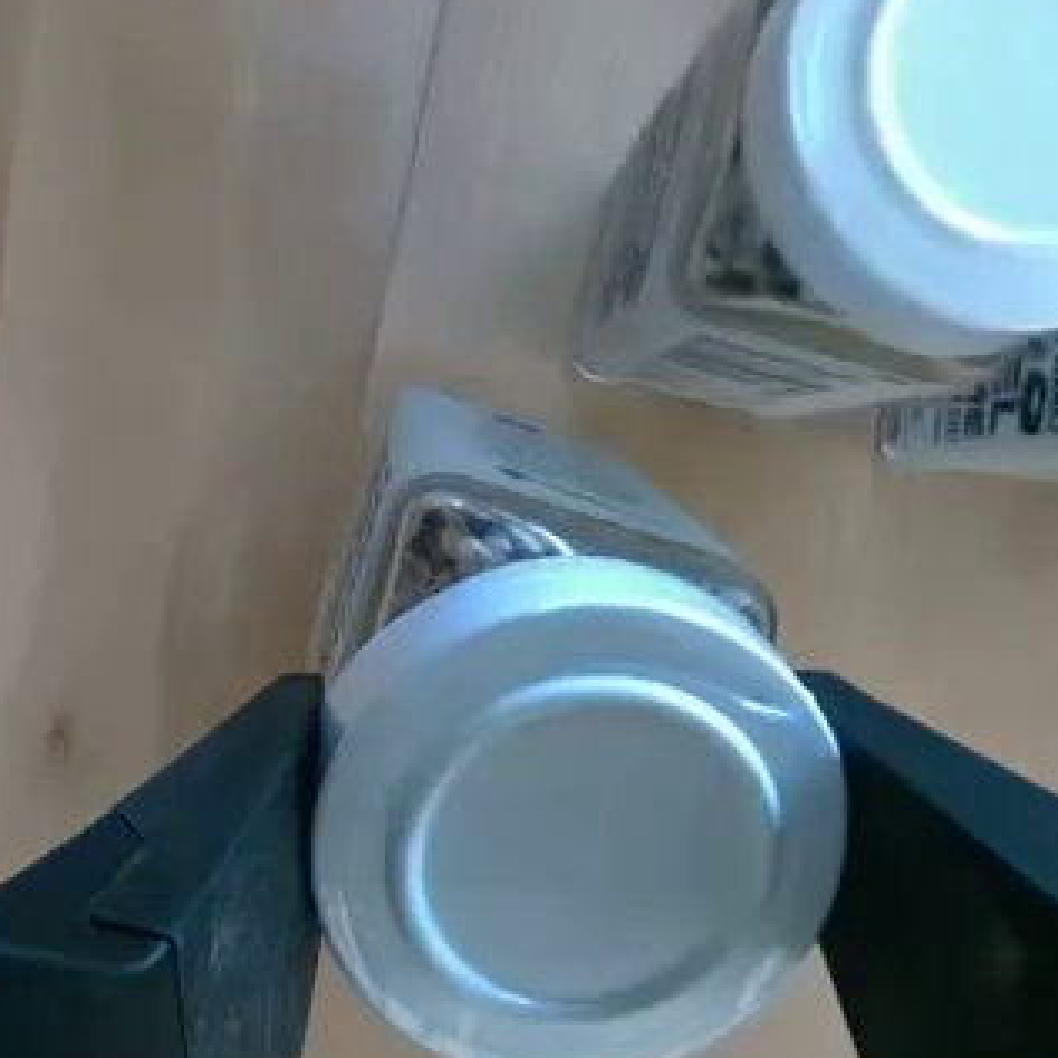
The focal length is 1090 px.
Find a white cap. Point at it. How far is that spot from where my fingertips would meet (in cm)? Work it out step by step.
Where the fingertips would meet: pixel (564, 720), depth ≈ 10.9 cm
White cap: pixel (584, 825), depth ≈ 8.6 cm
Ahead = object depth − fingertip depth = 8.6 − 10.9 = -2.3 cm
Right of the fingertips ≈ -0.1 cm
Down from the fingertips ≈ 0.4 cm
Total distance = √(ahead² + right² + down²) = √((-2.3)² + (-0.1)² + 0.4²) = 2.3 cm
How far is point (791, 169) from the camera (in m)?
0.10
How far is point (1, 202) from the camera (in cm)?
24.1
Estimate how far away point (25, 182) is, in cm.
24.1
